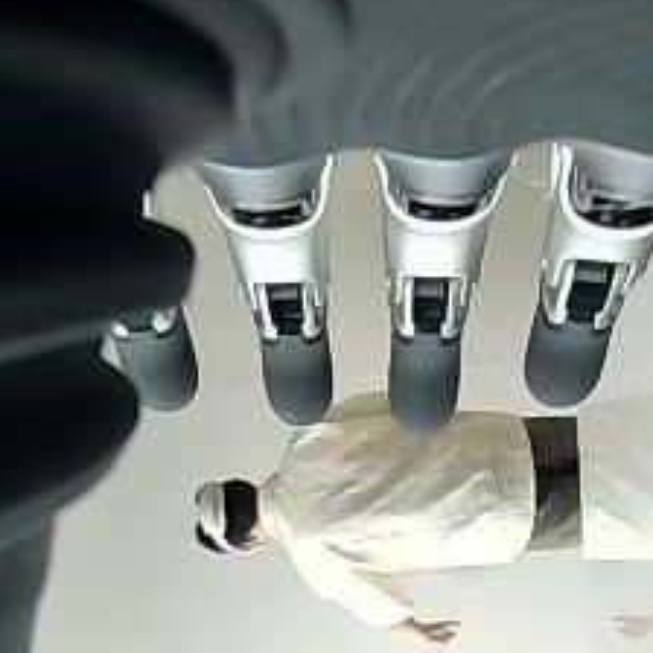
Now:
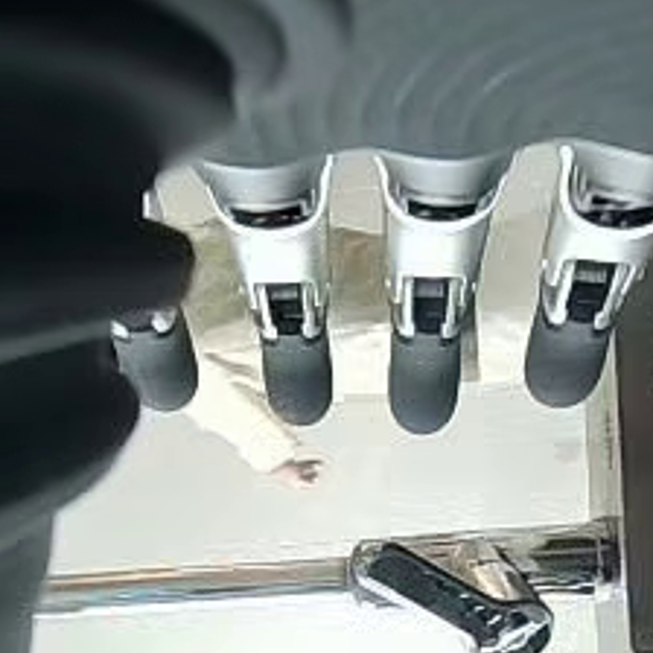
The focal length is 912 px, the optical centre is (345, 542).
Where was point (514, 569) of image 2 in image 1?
out of view
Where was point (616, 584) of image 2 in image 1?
out of view
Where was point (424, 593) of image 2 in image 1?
out of view
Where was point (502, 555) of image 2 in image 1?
out of view
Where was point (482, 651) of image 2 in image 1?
out of view
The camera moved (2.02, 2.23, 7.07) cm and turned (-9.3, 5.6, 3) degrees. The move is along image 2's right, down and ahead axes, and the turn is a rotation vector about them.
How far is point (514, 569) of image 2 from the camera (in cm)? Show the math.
In image 1: out of view, so can't triangulate
Depth ≈ 41.5 cm
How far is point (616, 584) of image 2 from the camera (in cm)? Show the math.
In image 1: out of view, so can't triangulate
Depth ≈ 43.0 cm
